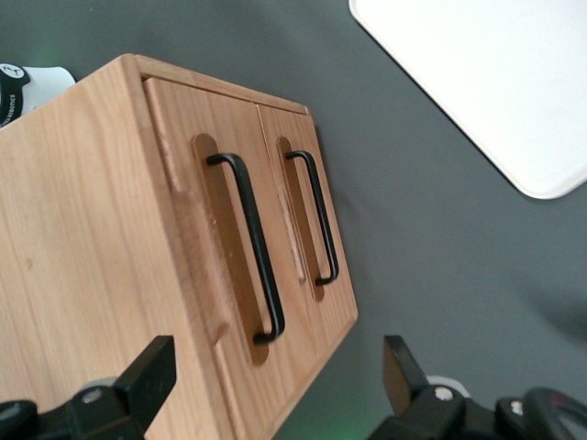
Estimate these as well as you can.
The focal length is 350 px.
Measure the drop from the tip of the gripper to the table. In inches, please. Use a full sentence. To bring its tips level with the table, the hand must descend 15.6 inches.
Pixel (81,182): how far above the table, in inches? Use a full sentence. Measured up from the table, pixel (81,182) is at 13.5 inches.
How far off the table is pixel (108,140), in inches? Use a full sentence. Measured up from the table, pixel (108,140) is at 13.4 inches.
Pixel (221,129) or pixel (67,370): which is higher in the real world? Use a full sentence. Of pixel (221,129) and pixel (67,370), pixel (67,370) is higher.
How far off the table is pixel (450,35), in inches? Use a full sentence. Measured up from the table, pixel (450,35) is at 0.0 inches.
